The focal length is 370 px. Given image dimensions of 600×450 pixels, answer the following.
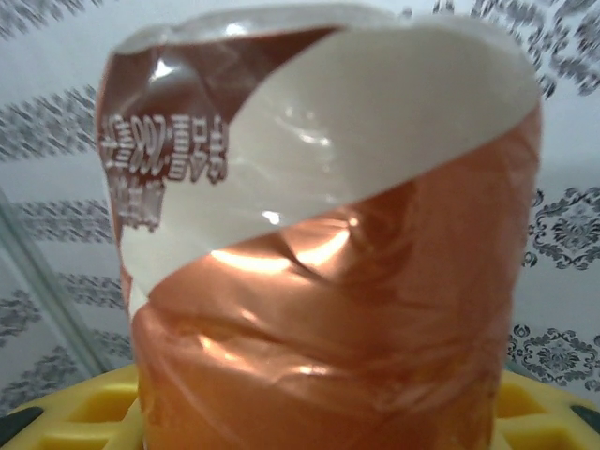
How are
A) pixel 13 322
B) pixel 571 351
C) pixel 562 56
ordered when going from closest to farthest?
pixel 562 56 < pixel 571 351 < pixel 13 322

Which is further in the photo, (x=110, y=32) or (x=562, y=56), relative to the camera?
(x=110, y=32)

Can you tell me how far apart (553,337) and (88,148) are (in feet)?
1.755

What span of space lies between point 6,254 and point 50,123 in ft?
0.933

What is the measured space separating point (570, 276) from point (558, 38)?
178 millimetres

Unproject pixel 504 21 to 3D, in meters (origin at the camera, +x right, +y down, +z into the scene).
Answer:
(0.129, -0.131, 0.229)

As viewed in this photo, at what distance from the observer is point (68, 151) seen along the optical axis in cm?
46.2

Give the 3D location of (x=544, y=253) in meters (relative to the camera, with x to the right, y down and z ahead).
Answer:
(0.194, 0.020, 0.290)

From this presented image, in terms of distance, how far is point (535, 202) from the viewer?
275mm

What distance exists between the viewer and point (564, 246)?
281 mm

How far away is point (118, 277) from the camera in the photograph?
0.568 meters

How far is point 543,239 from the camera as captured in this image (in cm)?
28.6

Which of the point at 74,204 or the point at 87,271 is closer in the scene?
the point at 74,204

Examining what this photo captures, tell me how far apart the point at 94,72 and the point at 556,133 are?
0.425 metres

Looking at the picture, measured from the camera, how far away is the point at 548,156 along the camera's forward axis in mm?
256

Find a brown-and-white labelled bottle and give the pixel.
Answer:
(319, 281)

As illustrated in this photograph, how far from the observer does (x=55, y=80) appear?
409mm

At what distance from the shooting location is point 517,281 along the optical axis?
1.020 feet
